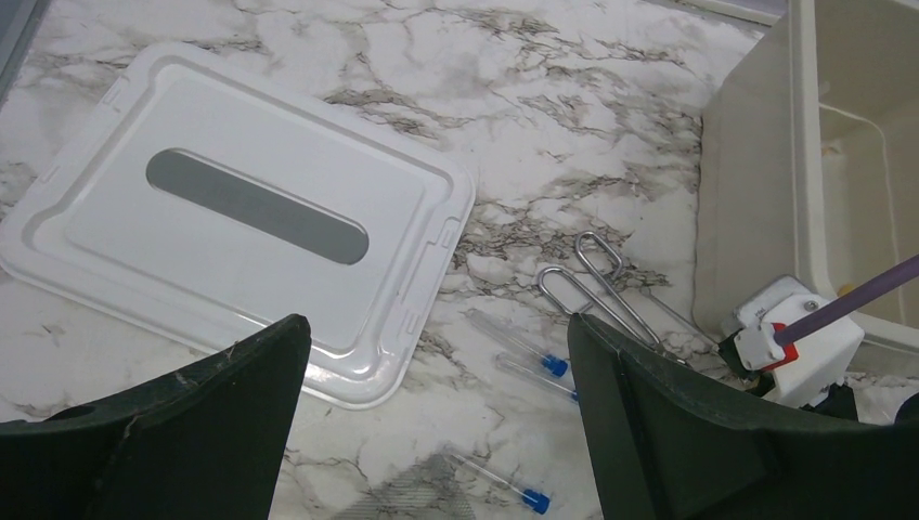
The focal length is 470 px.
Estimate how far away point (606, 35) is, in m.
0.488
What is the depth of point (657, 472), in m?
0.085
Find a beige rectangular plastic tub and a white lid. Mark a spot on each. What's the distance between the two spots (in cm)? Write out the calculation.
Beige rectangular plastic tub: pixel (809, 192), depth ≈ 28.5 cm
White lid: pixel (231, 210), depth ≈ 34.3 cm
Gap in the image plane ≈ 38.3 cm
Depth gap = 34.3 - 28.5 = 5.8 cm
Total distance = √(gap in the image plane² + depth gap²) = √(38.3² + 5.8²) = 38.7 cm
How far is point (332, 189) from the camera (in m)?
0.364
